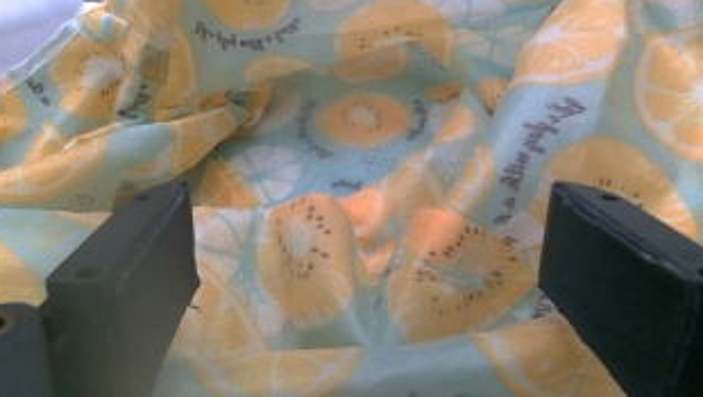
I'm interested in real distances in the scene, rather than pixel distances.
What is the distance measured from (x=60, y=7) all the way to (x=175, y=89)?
0.307 m

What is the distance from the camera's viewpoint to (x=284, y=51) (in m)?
0.230

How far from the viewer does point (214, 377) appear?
99 mm

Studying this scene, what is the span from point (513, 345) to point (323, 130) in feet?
0.537

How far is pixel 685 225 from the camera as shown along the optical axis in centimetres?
14.2

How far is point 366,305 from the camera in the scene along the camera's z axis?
0.125 metres

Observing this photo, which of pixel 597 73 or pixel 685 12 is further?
pixel 685 12

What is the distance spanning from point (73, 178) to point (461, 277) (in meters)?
0.141

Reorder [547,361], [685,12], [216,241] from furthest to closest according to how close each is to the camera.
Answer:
[685,12]
[216,241]
[547,361]

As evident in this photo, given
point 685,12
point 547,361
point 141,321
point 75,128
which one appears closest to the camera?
point 141,321

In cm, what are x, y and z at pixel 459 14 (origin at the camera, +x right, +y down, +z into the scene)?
(4.7, -8.1, 21.5)

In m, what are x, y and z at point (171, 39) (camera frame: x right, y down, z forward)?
(-0.081, -0.072, 0.215)

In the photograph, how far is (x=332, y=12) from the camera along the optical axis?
0.221 m

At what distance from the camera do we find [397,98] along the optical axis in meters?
0.247

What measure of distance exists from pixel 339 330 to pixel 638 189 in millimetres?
96

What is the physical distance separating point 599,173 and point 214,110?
0.171m

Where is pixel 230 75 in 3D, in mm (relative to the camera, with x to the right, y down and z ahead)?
(-59, -59, 234)

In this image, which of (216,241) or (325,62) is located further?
(325,62)

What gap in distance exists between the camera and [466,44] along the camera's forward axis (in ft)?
0.719

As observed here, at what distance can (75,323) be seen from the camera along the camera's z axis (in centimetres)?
6.5

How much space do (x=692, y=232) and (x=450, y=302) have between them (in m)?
0.071

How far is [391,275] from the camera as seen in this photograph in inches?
5.08
